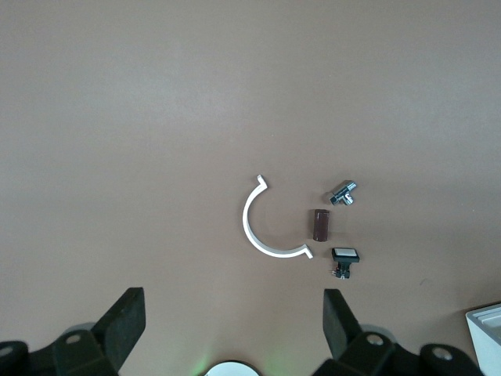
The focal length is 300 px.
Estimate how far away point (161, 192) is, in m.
0.644
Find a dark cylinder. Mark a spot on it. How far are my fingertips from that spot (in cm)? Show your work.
Where the fingertips would meet: pixel (233, 306), depth ~ 16.4 cm
Dark cylinder: pixel (321, 225), depth ~ 60.5 cm
Forward = object depth - fingertip depth = 60.5 - 16.4 = 44.1 cm
Right of the fingertips ~ 14.7 cm
Down from the fingertips ~ 0.5 cm
Distance = sqrt(forward**2 + right**2 + down**2) = sqrt(44.1**2 + 14.7**2 + 0.5**2) = 46.5 cm
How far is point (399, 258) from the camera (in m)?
0.631
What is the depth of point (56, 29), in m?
0.595
